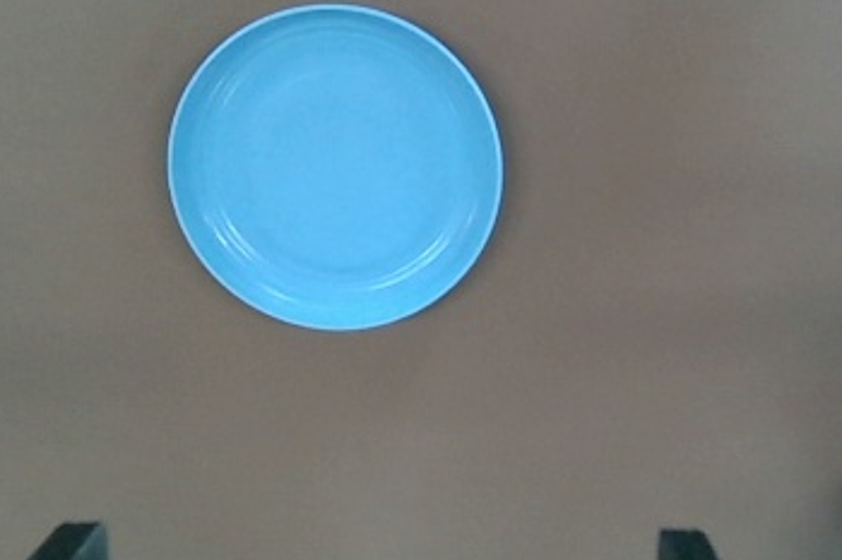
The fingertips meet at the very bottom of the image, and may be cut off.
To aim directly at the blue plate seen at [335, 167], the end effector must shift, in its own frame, up.
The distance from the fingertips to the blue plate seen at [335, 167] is 0.419 m.
